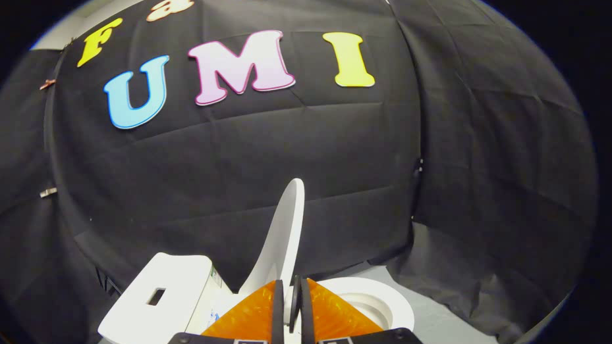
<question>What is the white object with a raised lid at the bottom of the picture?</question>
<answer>A toilet</answer>
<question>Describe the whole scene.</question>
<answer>A white toilet with its lid raised stands in front of a black cloth backdrop, which has large colorful letters on it. At the bottom edge, the orange and black fingers of a gripper reach into a wide, fisheye-style view.</answer>
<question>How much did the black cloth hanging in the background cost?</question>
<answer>The photo doesn't show what the cloth cost, so I can't tell.</answer>
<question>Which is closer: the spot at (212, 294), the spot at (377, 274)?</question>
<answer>spot at (212, 294)</answer>
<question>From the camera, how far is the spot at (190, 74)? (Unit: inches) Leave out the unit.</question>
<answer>24.5</answer>
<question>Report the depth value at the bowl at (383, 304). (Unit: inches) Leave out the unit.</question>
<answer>15.3</answer>
